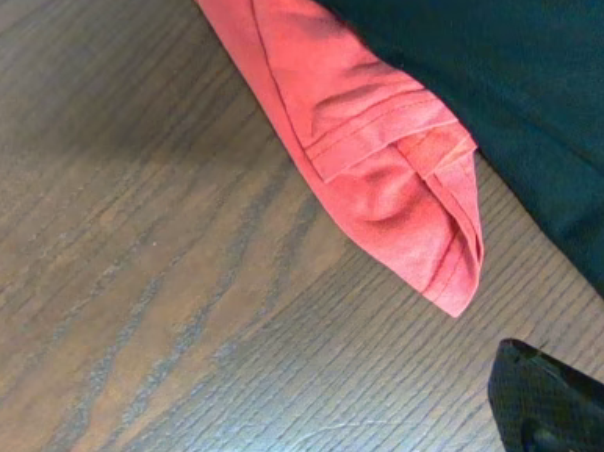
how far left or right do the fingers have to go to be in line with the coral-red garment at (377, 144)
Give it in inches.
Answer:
Approximately 2.3in to the right.
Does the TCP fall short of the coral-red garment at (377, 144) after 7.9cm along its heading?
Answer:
Yes.
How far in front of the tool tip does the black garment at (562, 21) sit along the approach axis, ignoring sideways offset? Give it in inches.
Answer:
Roughly 6.7in.
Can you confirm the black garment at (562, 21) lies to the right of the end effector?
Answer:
Yes.
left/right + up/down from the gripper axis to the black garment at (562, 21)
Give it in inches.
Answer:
The gripper should go 5.7in to the right and 2.0in up.
